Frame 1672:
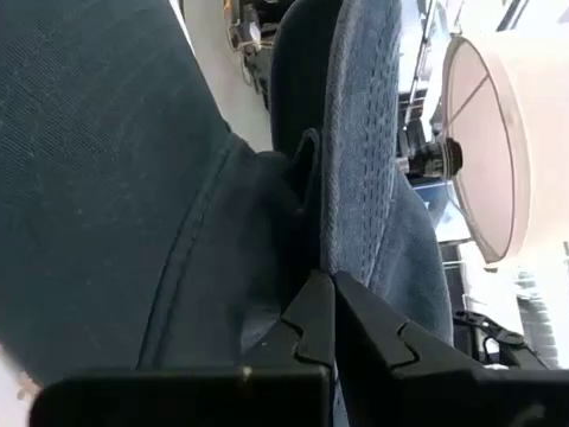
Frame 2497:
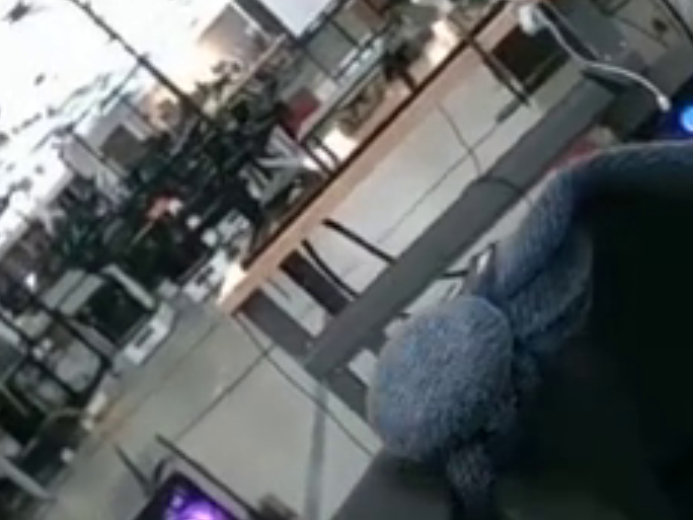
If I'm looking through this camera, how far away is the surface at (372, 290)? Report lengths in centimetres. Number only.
265.6

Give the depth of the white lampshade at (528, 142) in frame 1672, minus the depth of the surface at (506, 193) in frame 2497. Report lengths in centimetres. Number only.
-222.4

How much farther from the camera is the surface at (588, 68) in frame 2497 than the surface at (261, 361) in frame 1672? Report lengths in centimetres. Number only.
237.1

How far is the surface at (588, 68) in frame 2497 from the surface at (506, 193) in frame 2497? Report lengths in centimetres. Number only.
37.3

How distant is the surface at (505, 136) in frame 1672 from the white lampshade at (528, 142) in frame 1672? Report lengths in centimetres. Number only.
2.1

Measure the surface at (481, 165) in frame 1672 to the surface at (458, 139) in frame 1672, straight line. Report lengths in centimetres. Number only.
6.0

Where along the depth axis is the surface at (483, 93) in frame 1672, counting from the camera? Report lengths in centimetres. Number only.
36.1

